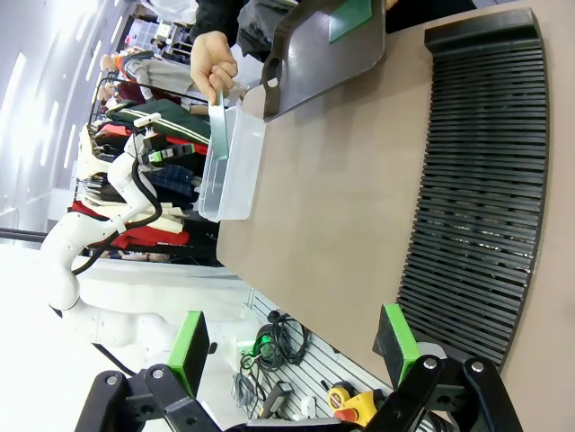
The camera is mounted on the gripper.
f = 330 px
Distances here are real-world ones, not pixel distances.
A straight line from pixel (353, 383) to pixel (31, 190) would be 5.06 m long.
The z-distance from the camera to pixel (518, 42) is 0.29 m.
Pixel (170, 237) has a depth from the camera of 2.16 m.
The z-distance from the camera to pixel (31, 190) is 3.73 m.
The depth at pixel (228, 315) is 2.15 m.
